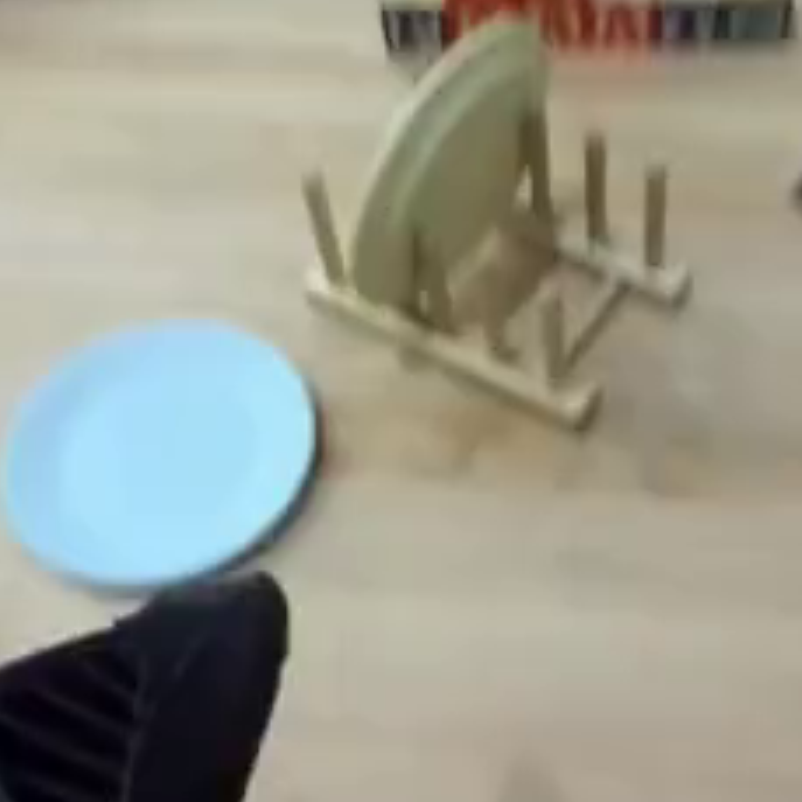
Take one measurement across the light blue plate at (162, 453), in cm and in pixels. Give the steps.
Actual span ≈ 11.7 cm
Opposite edges: (0, 500), (317, 412)
Apparent span = √((317 - 0)² + (500 - 412)²) = 329 px
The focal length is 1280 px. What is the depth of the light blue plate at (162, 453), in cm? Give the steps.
Depth = focal length × actual span / apparent span = 1280 × 11.7 / 329 = 45.5 cm
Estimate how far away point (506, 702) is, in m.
0.422
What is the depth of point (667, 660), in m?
0.427
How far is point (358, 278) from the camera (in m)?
0.435
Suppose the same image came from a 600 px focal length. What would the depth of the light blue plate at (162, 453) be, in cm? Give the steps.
Depth = focal length × actual span / apparent span = 600 × 11.7 / 329 = 21.3 cm
